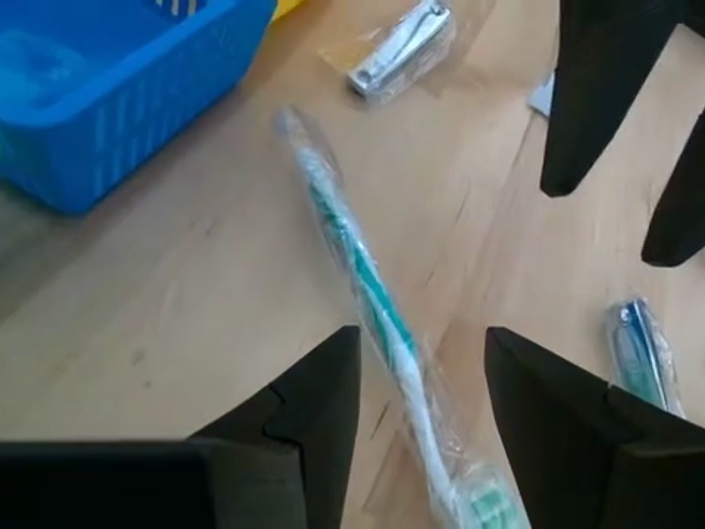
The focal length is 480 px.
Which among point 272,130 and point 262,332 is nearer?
point 262,332

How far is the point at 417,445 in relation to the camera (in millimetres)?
146

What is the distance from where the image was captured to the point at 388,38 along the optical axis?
22.7cm

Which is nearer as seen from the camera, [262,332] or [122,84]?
[122,84]

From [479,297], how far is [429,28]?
0.468ft

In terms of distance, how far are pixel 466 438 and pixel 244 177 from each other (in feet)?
0.387

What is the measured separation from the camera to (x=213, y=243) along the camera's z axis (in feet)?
0.518

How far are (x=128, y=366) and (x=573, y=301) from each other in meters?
0.166

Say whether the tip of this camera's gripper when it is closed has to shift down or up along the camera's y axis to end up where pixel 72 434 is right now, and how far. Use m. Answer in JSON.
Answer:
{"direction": "down", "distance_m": 0.022}

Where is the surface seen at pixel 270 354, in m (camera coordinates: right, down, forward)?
(-0.024, 0.027, 0.146)

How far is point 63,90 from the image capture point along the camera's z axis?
16.7cm

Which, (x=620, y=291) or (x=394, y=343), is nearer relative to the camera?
(x=394, y=343)

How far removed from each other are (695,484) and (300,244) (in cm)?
13.8

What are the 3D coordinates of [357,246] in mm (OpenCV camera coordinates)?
(2, -6, 166)

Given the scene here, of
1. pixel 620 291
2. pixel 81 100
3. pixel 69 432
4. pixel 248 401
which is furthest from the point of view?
pixel 620 291

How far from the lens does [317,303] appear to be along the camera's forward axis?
15.9 centimetres

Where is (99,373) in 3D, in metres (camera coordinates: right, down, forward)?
(-0.067, 0.029, 0.130)

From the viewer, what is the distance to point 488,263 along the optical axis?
0.190 meters

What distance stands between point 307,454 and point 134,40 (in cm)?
18.2

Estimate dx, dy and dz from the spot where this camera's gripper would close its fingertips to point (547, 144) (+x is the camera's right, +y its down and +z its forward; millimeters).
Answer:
(29, -49, 2)

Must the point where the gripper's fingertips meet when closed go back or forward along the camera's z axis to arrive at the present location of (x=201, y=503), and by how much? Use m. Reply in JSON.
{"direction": "back", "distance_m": 0.072}

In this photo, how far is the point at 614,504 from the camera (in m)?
0.055

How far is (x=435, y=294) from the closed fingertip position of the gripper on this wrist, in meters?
0.068

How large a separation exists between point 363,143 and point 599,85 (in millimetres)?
113

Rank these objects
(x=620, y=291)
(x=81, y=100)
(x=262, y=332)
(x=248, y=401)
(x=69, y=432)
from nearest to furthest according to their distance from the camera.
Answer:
(x=248, y=401)
(x=81, y=100)
(x=69, y=432)
(x=262, y=332)
(x=620, y=291)

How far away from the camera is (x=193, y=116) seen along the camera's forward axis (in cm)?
17.2

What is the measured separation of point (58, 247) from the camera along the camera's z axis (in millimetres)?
142
